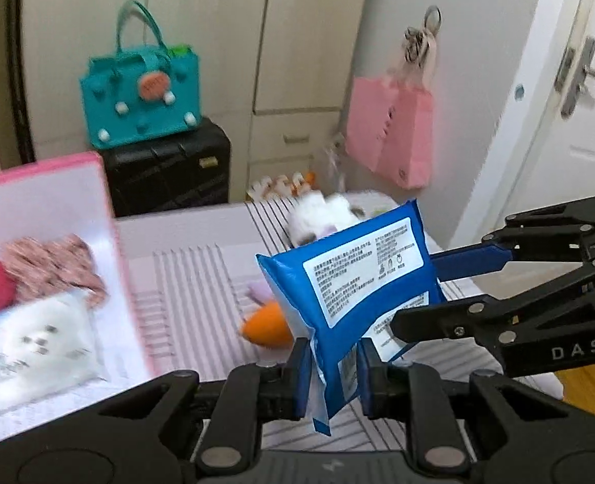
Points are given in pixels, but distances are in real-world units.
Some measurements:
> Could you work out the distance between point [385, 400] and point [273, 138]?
About 50 in
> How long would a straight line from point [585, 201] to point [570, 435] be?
About 7 in
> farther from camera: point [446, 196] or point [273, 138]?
Point [273, 138]
